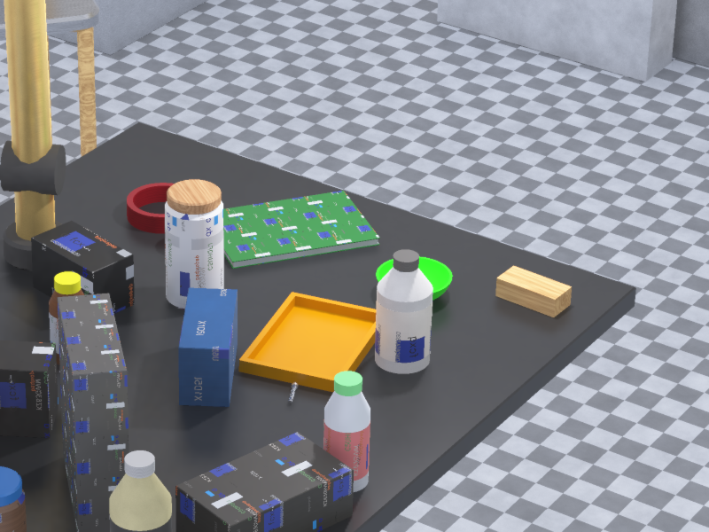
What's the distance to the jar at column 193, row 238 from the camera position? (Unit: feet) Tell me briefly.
I'd estimate 10.2 feet.
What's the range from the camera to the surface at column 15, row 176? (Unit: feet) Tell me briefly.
That's 10.5 feet.
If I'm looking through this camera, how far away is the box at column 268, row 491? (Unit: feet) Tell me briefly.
Somewhere near 9.0 feet.
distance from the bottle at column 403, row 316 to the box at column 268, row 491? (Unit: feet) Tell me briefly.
Around 1.2 feet.
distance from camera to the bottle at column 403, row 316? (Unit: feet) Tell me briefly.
It's 9.9 feet away.
